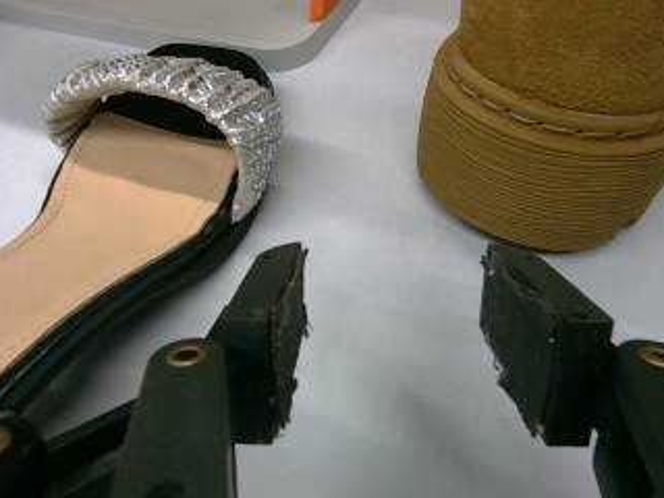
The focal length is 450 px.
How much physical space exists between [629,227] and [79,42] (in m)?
0.30

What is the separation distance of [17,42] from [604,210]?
32.6 cm

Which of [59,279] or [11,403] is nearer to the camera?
[11,403]

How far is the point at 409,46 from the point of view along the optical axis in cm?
23.1

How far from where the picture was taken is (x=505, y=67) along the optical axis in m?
0.12

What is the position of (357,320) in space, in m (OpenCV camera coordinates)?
(0.009, 0.023, 0.144)

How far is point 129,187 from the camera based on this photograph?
0.549 ft

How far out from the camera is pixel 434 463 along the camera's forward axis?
11.7 cm

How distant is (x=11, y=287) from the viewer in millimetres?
125

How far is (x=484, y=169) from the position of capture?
13.5 centimetres

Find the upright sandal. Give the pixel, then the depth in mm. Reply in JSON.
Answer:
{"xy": [111, 218], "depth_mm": 156}

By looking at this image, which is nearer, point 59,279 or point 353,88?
point 59,279

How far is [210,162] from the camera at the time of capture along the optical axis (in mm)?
169

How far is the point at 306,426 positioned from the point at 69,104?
146 mm

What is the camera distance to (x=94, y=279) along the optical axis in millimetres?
129

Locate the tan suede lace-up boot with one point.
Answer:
[579, 125]

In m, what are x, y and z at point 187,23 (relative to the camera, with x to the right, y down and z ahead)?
(-0.079, -0.124, 0.251)

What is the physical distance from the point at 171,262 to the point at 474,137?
10.0cm

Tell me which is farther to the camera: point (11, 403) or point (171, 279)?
point (171, 279)
